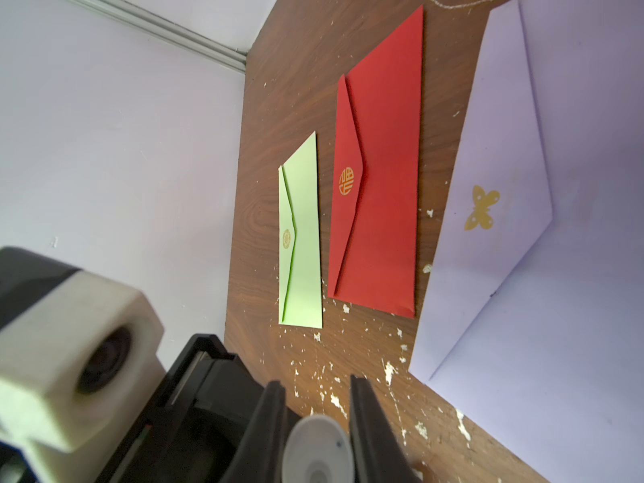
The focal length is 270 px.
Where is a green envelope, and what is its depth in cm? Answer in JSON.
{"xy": [302, 250], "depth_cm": 38.5}
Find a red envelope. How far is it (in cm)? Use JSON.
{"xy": [382, 187], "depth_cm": 25.4}
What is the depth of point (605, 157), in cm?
12.6
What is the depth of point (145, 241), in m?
0.642
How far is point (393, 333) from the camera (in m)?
0.228
